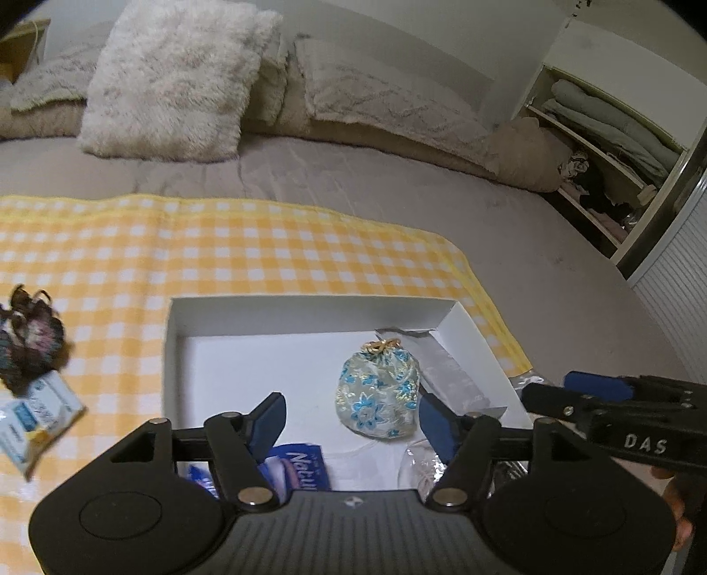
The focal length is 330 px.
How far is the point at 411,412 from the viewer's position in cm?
26.7

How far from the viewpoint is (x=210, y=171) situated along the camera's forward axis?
19.41 inches

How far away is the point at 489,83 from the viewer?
3.506 ft

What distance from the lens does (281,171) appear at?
0.570 metres

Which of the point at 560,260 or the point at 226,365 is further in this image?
the point at 560,260

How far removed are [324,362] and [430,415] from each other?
20.7 centimetres

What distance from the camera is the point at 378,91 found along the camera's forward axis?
0.715 m

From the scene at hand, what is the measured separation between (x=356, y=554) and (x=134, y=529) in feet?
0.136

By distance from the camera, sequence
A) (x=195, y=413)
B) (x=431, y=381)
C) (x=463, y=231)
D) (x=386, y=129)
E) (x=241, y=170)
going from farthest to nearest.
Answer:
(x=386, y=129)
(x=463, y=231)
(x=241, y=170)
(x=431, y=381)
(x=195, y=413)

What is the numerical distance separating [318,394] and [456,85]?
137.5 centimetres

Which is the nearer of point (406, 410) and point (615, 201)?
point (406, 410)

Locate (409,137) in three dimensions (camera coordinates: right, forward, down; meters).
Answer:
(0.158, 0.803, -0.516)

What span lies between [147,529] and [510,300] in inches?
23.54

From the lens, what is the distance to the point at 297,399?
0.282 m

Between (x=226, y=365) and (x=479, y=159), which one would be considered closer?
(x=226, y=365)

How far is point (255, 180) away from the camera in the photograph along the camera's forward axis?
512 millimetres

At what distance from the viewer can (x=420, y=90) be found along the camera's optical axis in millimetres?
823

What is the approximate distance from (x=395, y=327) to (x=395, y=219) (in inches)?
11.11

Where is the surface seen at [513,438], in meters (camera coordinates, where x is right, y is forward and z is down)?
(0.049, 0.088, 0.035)

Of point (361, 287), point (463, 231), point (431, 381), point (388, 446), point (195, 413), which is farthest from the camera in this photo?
point (463, 231)

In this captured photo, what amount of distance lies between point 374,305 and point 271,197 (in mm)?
277

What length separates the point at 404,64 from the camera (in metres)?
0.934

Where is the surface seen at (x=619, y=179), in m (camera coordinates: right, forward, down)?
(1.214, 1.020, -0.655)
